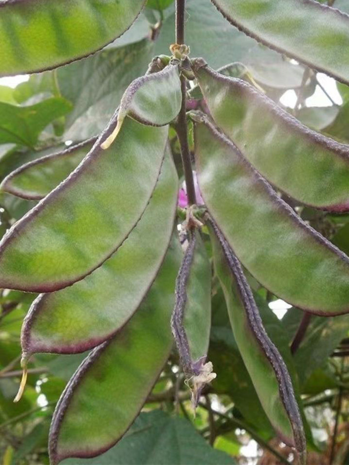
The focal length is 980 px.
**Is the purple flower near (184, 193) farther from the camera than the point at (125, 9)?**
Yes

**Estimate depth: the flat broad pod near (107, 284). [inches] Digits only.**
12.5

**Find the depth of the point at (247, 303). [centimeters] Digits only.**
33.1

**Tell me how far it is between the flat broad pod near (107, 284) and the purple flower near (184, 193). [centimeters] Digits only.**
11.1

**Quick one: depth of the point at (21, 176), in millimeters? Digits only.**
358

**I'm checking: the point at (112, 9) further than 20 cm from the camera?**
Yes

